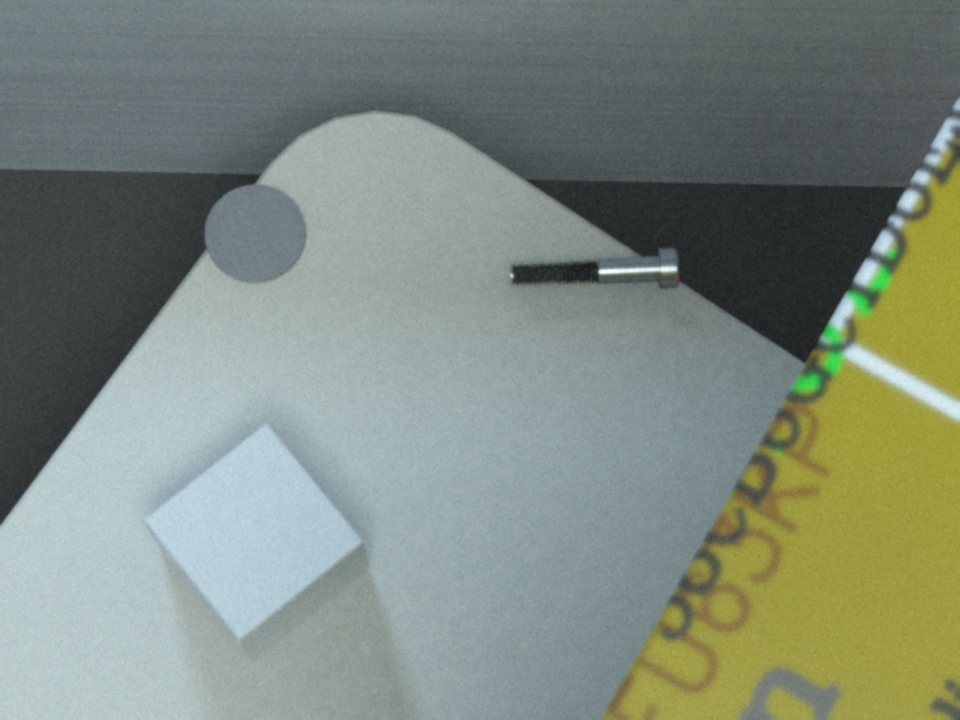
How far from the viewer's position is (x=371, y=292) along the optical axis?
62.2cm

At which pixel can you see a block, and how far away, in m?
(259, 542), 0.574 m

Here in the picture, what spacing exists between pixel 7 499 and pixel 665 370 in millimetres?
204

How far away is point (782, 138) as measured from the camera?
711 millimetres

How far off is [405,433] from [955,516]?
0.318 metres

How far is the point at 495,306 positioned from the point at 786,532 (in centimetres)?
32.1

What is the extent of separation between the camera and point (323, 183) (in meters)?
0.629

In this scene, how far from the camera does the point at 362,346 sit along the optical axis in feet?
2.031

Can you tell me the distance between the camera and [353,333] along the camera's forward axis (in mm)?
620

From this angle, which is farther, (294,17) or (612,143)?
(612,143)

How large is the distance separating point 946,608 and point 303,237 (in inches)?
13.37

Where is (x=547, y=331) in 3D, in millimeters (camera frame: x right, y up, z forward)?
(15, 7, 620)

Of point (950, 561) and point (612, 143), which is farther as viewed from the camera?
point (612, 143)

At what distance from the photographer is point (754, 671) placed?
30.0 centimetres

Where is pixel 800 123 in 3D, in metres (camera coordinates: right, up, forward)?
(0.083, 0.061, 0.699)

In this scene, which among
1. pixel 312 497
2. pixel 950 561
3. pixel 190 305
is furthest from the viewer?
pixel 190 305

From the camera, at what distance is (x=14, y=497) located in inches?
28.56

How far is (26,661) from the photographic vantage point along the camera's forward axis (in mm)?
601
